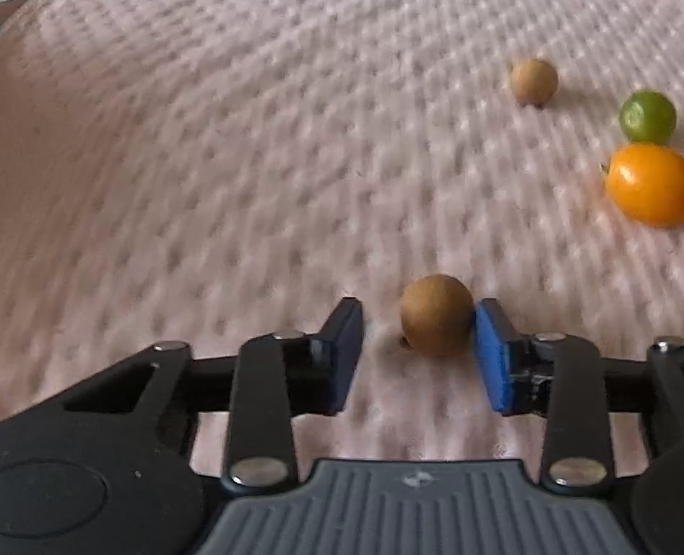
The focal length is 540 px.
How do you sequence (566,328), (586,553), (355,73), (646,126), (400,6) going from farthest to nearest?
(400,6) → (355,73) → (646,126) → (566,328) → (586,553)

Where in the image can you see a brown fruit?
(435, 315)

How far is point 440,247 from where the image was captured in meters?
0.202

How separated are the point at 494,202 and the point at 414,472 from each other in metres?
0.166

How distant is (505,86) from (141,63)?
0.219 m

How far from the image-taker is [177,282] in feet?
0.674

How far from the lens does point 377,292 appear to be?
19.4 cm

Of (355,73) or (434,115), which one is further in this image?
(355,73)

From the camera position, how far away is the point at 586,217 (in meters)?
0.200

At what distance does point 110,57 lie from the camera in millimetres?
311

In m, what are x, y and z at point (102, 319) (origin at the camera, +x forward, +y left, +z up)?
(0.198, 0.094, -0.019)

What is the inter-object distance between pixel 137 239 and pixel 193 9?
208 mm

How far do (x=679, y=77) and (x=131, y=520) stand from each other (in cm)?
31.9

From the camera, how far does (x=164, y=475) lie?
6.3 cm

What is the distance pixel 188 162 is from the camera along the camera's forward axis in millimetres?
245

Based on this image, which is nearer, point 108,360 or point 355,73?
point 108,360

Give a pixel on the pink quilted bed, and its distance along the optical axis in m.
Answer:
[248,108], 0.263 m

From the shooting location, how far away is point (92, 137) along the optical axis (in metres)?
0.264

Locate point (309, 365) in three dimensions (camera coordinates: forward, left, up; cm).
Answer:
(11.7, 0.7, -1.9)
